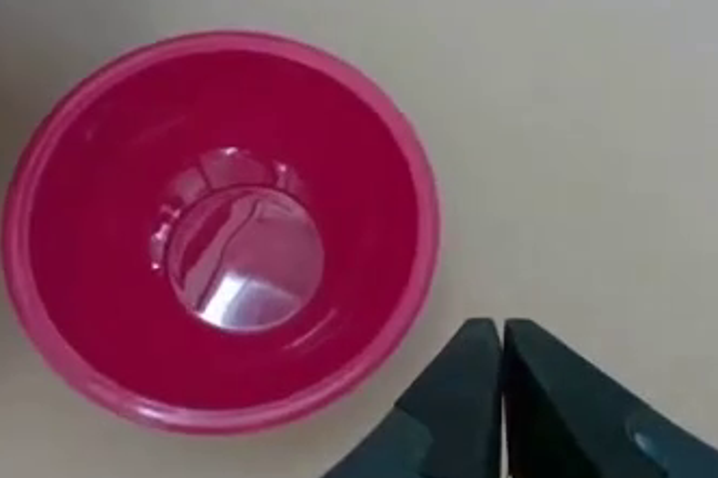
1. 20 cm wide hole, the small pink bowl pass or not
True or false?
true
